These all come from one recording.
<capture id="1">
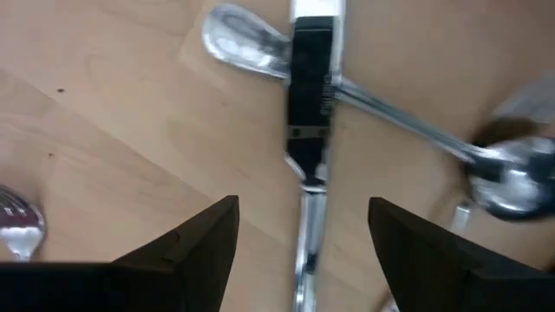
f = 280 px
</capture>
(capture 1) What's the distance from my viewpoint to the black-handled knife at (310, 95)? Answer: 114 mm
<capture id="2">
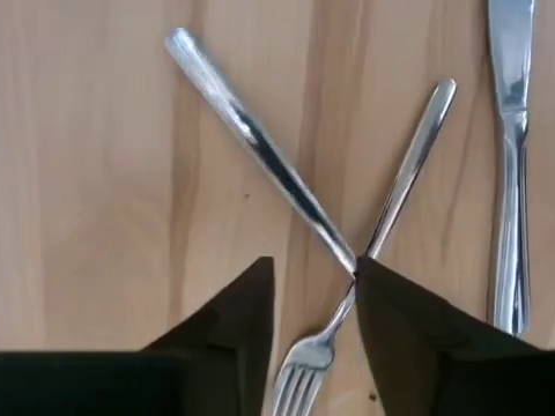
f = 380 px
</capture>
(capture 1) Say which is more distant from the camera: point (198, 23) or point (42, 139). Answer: Point (42, 139)
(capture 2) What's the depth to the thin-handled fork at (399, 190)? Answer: 153 mm
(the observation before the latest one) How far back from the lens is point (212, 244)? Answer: 74 mm
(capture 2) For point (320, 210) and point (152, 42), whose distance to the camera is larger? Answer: Point (320, 210)
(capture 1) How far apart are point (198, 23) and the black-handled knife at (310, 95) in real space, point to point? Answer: 53 mm
